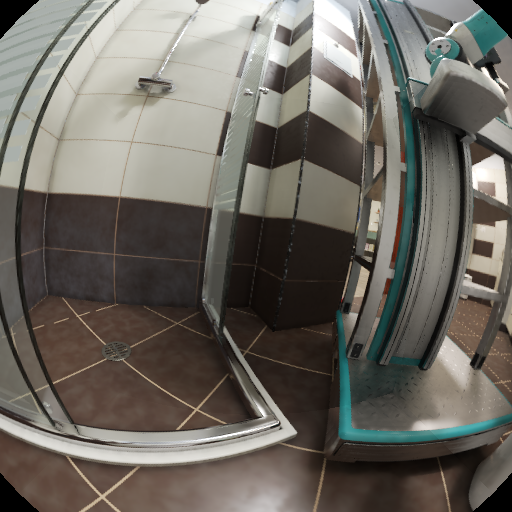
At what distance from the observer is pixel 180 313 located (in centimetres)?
85.3

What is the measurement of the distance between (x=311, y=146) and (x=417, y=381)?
896 mm

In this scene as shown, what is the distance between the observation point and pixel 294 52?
785 millimetres

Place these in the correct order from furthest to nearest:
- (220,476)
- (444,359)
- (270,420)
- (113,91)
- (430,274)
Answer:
(113,91), (444,359), (430,274), (270,420), (220,476)

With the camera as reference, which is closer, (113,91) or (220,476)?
(220,476)

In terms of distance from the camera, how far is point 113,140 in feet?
2.060

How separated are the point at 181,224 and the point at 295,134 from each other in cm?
65.0

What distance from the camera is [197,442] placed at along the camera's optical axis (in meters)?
0.247

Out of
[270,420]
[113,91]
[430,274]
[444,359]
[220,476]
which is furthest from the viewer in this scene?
[113,91]

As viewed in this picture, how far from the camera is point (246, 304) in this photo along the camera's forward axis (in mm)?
1058

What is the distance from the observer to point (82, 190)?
615 millimetres

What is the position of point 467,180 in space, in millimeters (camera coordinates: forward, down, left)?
(268, -182, -510)

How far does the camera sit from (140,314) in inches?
29.50

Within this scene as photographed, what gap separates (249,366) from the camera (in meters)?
0.578

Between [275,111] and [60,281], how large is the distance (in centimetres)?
139.6

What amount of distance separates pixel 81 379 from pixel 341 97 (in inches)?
60.26

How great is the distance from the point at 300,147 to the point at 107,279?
1021 millimetres

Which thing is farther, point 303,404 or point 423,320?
point 303,404

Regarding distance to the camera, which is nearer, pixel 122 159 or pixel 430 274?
pixel 430 274

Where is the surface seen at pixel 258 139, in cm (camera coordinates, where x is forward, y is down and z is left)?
(90.6, -58.9, -1.3)

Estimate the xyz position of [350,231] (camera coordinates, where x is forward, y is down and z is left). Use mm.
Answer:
(925, -122, -469)

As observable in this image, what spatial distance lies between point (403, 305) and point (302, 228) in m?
0.510

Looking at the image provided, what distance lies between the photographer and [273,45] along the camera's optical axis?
0.790 m
